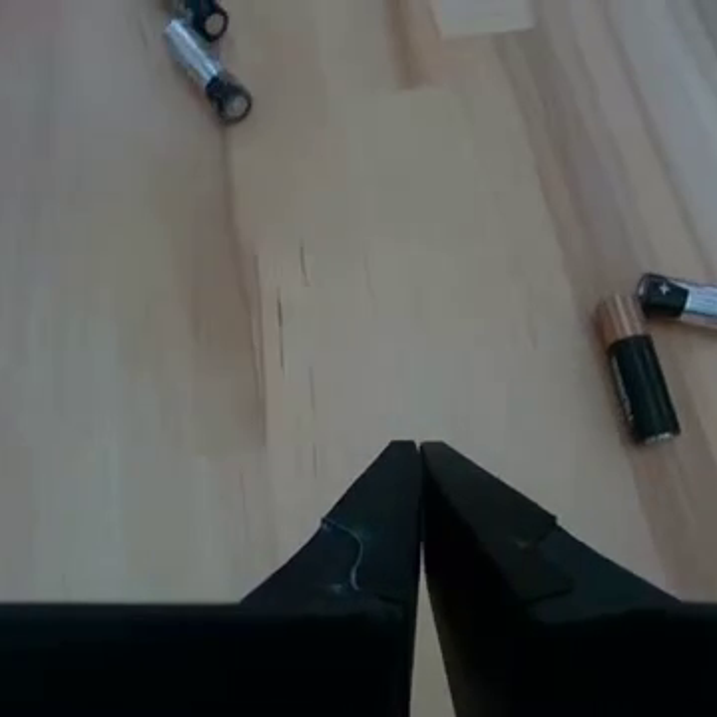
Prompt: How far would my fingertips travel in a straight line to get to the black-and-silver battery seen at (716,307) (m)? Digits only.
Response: 0.149

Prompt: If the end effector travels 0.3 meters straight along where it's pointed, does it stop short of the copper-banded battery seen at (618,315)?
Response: No.

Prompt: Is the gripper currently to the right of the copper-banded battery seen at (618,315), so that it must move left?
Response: No.

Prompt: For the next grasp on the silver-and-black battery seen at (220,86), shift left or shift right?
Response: left

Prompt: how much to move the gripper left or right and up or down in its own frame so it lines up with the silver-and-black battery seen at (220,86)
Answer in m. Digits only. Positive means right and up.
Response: [-0.063, 0.068]

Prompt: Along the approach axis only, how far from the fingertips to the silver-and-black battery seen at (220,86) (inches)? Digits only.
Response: 6.9

